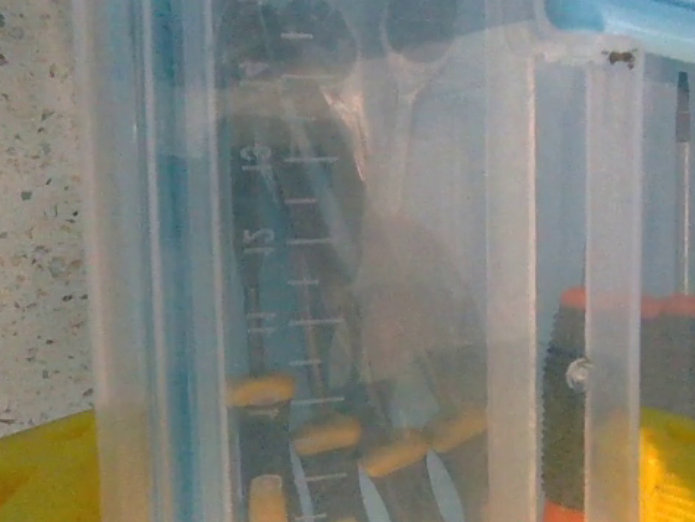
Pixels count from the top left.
Work out how far the surface at x=47, y=170 is from the camera's viewpoint.
The depth is 17.2 centimetres.

What's the straight distance from the surface at x=82, y=320 over to the surface at x=0, y=198?
Straight line: 4.3 centimetres.

Work out whether the surface at x=47, y=401 or the surface at x=642, y=503 is the more distant one.
The surface at x=47, y=401, by depth.

As seen in the photo, which lies farther from the camera: the surface at x=660, y=469 or the surface at x=82, y=320?
The surface at x=82, y=320 is the farther one.

Find the real distance, not the image one, between the surface at x=642, y=503 and the surface at x=47, y=401.
approx 16.6 centimetres

i need the depth for the surface at x=22, y=311
Close to 17.4 centimetres.

So how far away from us is the surface at x=0, y=198 in this picture?
The depth is 16.9 centimetres.

Next, the distance between the surface at x=22, y=311 and the surface at x=47, y=170.
Looks like 4.3 centimetres.

